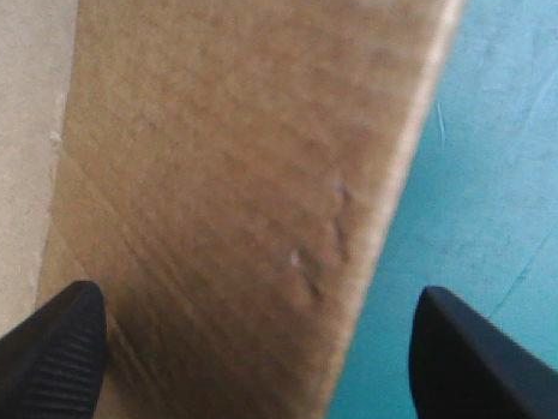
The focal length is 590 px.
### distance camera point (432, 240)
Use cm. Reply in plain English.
The estimated depth of point (432, 240) from the camera is 18.3 centimeters.

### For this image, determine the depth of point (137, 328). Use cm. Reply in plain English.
From where the picture was taken, point (137, 328) is about 12.1 centimeters away.

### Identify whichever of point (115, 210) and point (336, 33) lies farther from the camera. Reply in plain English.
For point (115, 210) versus point (336, 33), the deeper object is point (115, 210).

